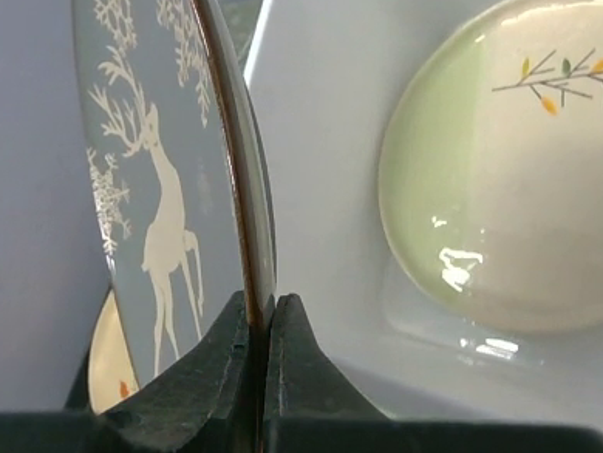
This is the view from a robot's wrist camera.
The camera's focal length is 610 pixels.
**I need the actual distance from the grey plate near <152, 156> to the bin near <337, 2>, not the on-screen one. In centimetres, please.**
21.6 cm

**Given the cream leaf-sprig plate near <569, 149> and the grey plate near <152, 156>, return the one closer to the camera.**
the grey plate

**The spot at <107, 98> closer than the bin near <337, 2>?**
yep

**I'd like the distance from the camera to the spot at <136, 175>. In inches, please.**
9.6 in

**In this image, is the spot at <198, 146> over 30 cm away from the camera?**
nope

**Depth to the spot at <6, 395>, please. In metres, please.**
0.752 m

